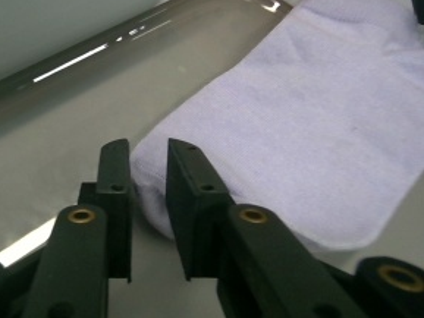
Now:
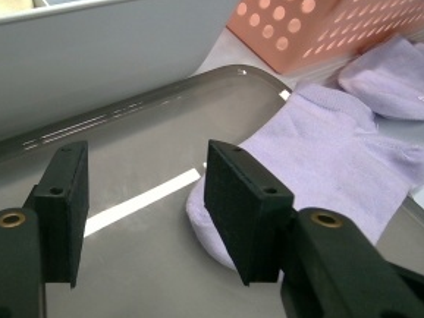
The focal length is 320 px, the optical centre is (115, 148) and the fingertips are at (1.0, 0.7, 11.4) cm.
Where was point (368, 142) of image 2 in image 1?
[405, 62]
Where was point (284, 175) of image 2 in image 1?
[277, 115]
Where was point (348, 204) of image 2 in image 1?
[364, 150]
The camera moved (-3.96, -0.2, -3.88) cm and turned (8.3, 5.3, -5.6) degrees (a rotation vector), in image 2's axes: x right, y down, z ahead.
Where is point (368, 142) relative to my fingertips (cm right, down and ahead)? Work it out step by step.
Same point in image 1: (405, 62)
Lens distortion: small, but the point shifts too little to triangulate reliably
Estimated depth ≈ 20.2 cm
Right of the camera ≈ 16.2 cm
Down from the camera ≈ -0.4 cm
From the fingertips = (right, down, depth) − fingertips = (16.2, -0.4, 20.2) − (1.0, 0.7, 11.4) = (15.2, -1.1, 8.8) cm
If I closed now, would that point be between the fingertips? no
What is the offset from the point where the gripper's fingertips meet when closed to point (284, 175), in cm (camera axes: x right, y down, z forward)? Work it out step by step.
Same point in image 1: (277, 115)
Lens distortion: small
Without the rotation = (277, 115) rotated by (-8.3, -5.3, 5.6) degrees = (241, 176)
Shift in x = 241 − 284 = -43 px
Pixels from centre = 241 − 115 = 126 px
Depth = (focal length × move right − pixels from centre × move ahead) ÷ shift = (320 × (-3.96) − 126 × (-3.88)) ÷ (-43) = (-1267.2 − (-488.88)) ÷ (-43) = -778.32 ÷ (-43) = 18.1 cm
Right of the camera = (x − centre x) × depth ÷ focal length = (284 − 115) × 18.1 ÷ 320 = 9.6 cm
Down from the camera = (y − centre y) × depth ÷ focal length = (175 − 148) × 18.1 ÷ 320 = 1.5 cm
From the fingertips = (right, down, depth) − fingertips = (9.6, 1.5, 18.1) − (1.0, 0.7, 11.4) = (8.6, 0.8, 6.7) cm
If I closed now, would that point be between the fingertips? no
